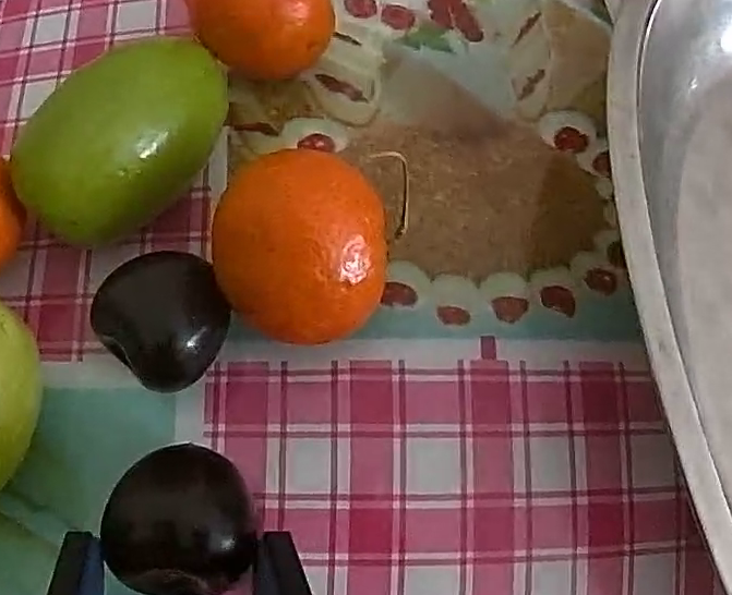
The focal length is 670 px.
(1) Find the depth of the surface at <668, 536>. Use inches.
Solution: 5.2
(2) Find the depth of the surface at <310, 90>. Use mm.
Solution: 164
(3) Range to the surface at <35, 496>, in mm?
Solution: 124
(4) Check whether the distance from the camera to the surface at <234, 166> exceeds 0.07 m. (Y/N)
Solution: Y
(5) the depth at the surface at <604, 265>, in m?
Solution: 0.152
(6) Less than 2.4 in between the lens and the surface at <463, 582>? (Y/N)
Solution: N
